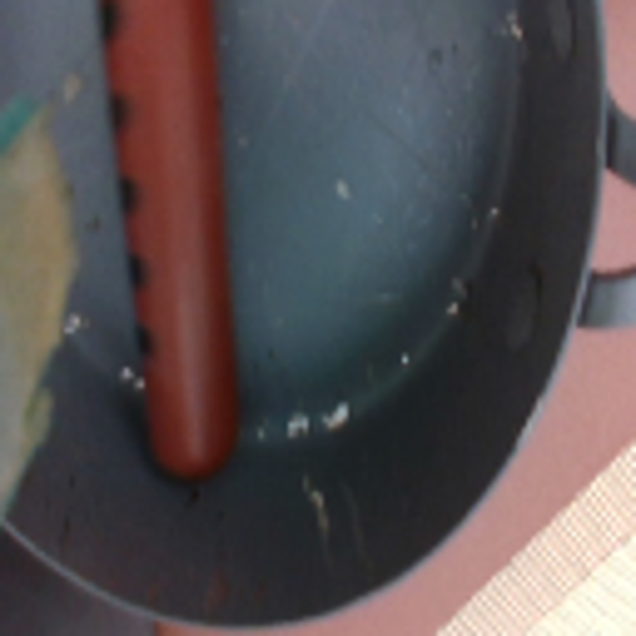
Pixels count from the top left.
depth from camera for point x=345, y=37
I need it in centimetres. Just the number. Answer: 16.5
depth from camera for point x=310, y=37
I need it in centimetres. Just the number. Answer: 16.5
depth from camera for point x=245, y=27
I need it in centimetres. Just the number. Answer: 16.3
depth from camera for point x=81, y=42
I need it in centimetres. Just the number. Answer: 16.6
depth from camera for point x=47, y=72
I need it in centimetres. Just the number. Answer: 16.8
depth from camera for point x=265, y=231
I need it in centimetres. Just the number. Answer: 17.7
